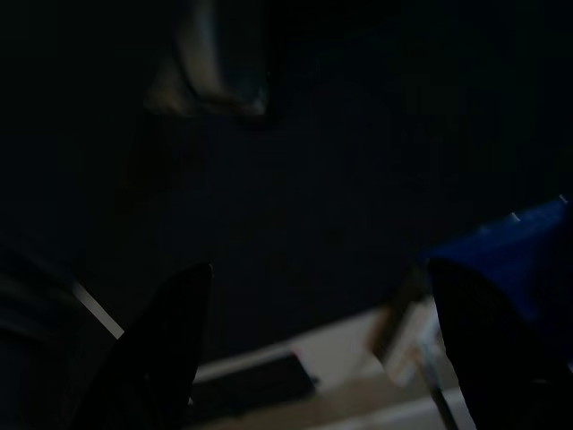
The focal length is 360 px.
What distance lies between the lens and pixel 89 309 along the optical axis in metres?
0.680

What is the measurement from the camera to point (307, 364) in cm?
72.7

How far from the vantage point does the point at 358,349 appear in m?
0.697

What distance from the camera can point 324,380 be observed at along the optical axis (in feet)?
2.432

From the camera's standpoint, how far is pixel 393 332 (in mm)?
633

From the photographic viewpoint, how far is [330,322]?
0.681 metres

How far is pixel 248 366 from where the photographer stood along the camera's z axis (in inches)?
27.83

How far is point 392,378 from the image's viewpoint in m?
0.633
